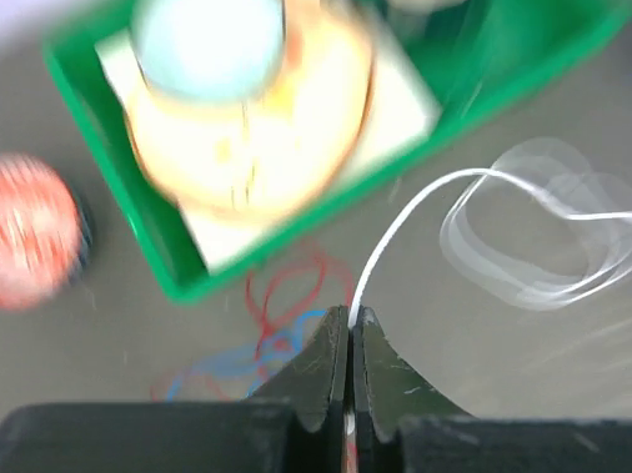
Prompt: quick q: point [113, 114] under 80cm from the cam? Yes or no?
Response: yes

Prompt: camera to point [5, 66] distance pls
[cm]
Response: 50.1cm

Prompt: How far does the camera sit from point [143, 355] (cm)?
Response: 43.1cm

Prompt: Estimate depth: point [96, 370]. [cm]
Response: 44.0cm

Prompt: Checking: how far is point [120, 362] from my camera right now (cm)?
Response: 43.5cm

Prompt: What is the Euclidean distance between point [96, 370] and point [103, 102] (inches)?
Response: 9.1in

